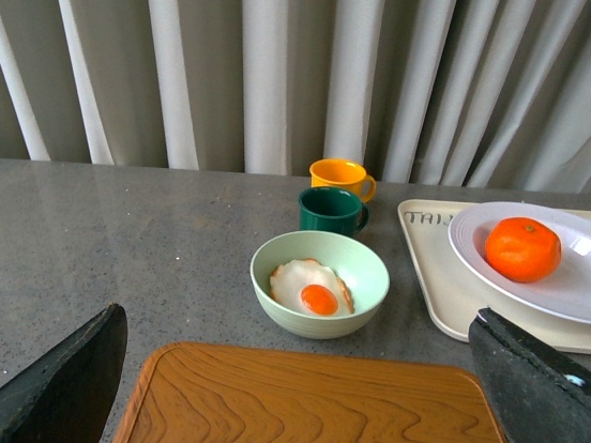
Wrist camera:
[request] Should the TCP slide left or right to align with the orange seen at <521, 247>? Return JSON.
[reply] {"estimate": "right"}
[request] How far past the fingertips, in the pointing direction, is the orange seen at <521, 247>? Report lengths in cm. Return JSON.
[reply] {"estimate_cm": 30.6}
